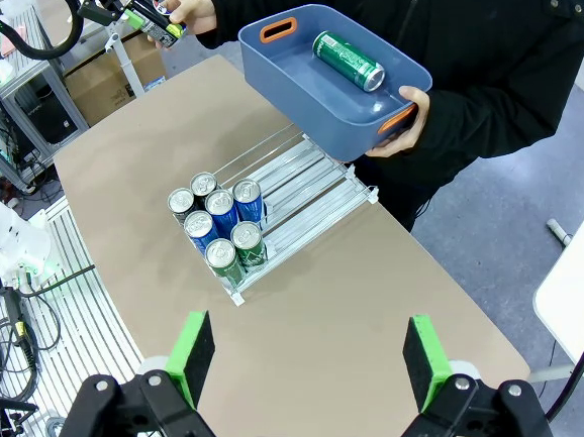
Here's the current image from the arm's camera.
* **the spot at x=71, y=195 camera range:** 829 mm.
* **camera-to-spot at x=184, y=115 distance:** 925 mm.
* **the spot at x=392, y=264 depth:** 723 mm.
